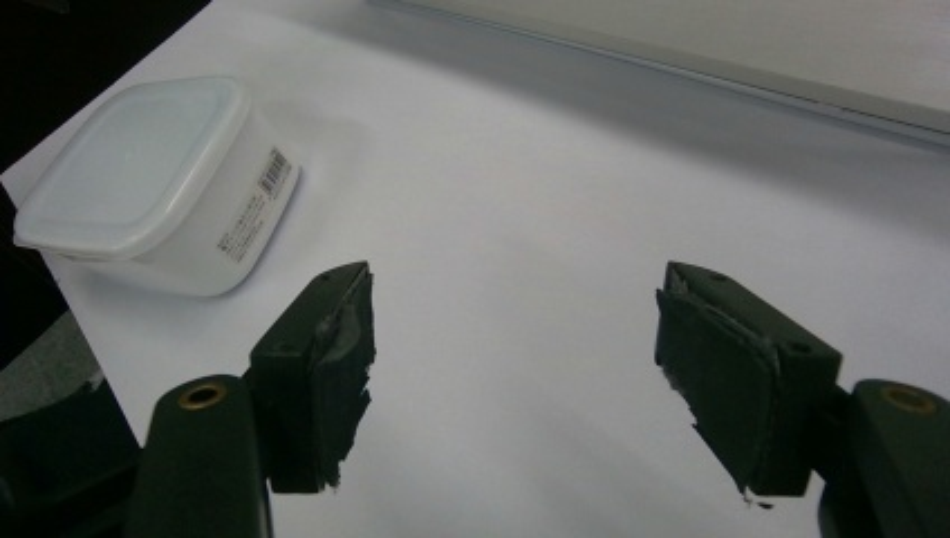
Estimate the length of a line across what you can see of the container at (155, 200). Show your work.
Actual size ≈ 12.6 cm
Edges: (70, 142), (278, 214)
Size in pixels = sqrt((278 - 70)^2 + (214 - 142)^2) = 220 px
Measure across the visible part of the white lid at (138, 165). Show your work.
Actual size ≈ 11.5 cm
Edges: (67, 255), (210, 76)
Size in pixels = sqrt((210 - 67)^2 + (255 - 76)^2) = 229 px
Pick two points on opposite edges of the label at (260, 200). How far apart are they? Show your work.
Actual size ≈ 6.4 cm
Edges: (227, 257), (284, 160)
Size in pixels = sqrt((284 - 227)^2 + (257 - 160)^2) = 113 px
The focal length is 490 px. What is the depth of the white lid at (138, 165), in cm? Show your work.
Depth = focal length * actual size / size in pixels = 490 * 11.5 / 229 = 24.6 cm
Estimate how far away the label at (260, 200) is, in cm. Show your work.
Depth = focal length * actual size / size in pixels = 490 * 6.4 / 113 = 27.8 cm
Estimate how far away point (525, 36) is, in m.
0.296
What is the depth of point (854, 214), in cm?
18.3
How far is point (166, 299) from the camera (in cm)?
28.6
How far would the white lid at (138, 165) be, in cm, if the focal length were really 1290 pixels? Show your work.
Depth = focal length * actual size / size in pixels = 1290 * 11.5 / 229 = 64.8 cm
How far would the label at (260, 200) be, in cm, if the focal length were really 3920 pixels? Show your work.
Depth = focal length * actual size / size in pixels = 3920 * 6.4 / 113 = 222.0 cm
